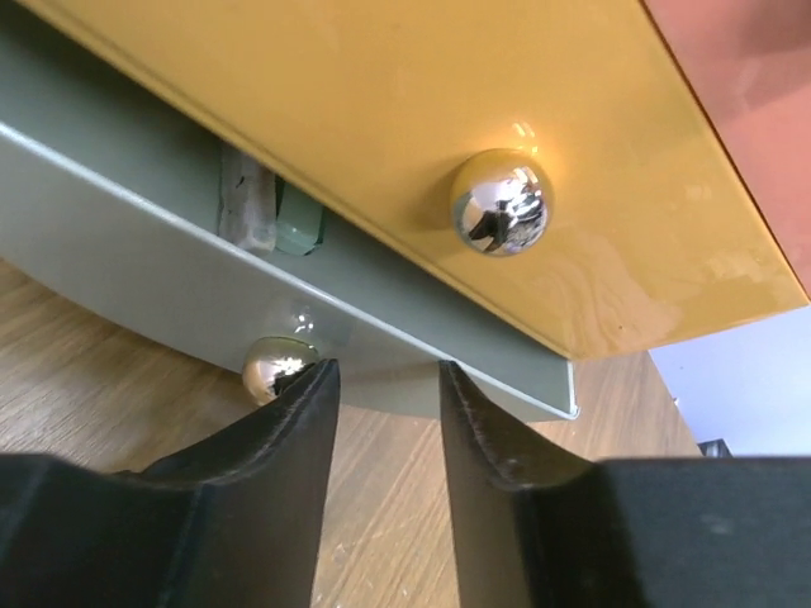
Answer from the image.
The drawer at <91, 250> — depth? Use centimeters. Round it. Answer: 12 cm
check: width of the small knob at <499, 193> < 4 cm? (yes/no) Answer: Yes
